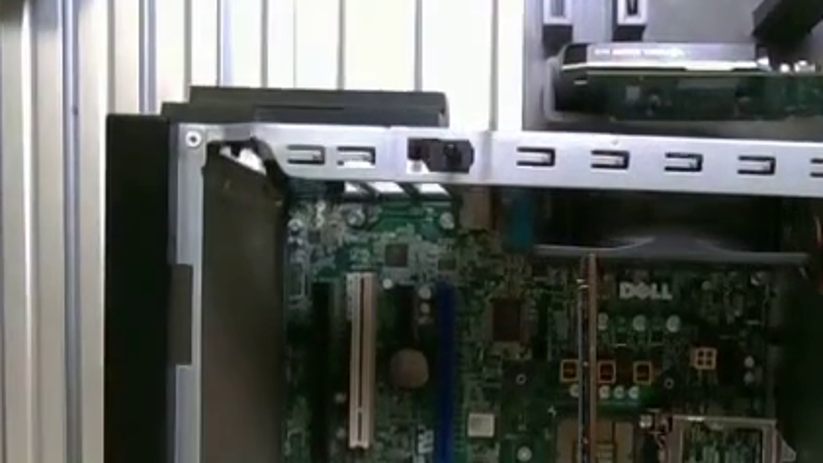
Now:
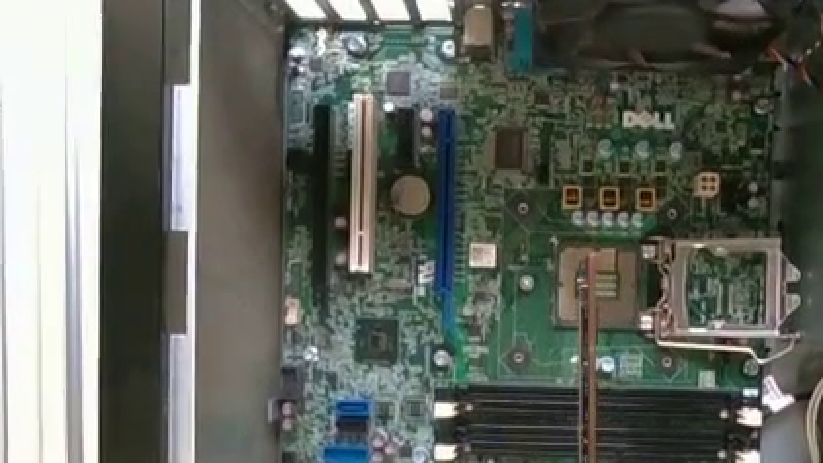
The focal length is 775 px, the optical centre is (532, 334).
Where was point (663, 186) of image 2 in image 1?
[660, 356]
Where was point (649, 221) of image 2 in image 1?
[646, 392]
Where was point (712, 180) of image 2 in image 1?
[709, 355]
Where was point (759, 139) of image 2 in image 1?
[755, 310]
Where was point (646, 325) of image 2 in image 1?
out of view
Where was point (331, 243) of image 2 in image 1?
[330, 416]
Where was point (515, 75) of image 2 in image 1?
[512, 247]
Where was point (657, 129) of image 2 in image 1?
[654, 299]
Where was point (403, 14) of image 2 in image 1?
[401, 191]
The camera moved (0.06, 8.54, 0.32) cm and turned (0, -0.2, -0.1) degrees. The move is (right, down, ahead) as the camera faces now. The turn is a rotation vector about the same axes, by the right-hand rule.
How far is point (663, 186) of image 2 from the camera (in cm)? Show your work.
In image 1: (660, 356)
Lens distortion: small
With the camera's turn undone = (660, 356) rotated by (0, 0.2, 0.1) degrees = (663, 356)
Parallax in y = 356 − 186 = 170 px
Pixels from centre = 356 − 334 = 22 px
Depth = (focal length × move down − pixels from centre × move ahead) / parallax = (775 × 8.54 − 22 × 0.32) / 170 = (6618.5 − 7.04) / 170 = 6611.46 / 170 = 38.9 cm
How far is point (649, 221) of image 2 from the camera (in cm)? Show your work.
In image 1: (646, 392)
Lens distortion: small
With the camera's turn undone = (646, 392) rotated by (0, 0.2, 0.1) degrees = (649, 392)
Parallax in y = 392 − 221 = 171 px
Pixels from centre = 392 − 334 = 58 px
Depth = (focal length × move down − pixels from centre × move ahead) / parallax = (775 × 8.54 − 58 × 0.32) / 171 = (6618.5 − 18.56) / 171 = 6599.94 / 171 = 38.6 cm
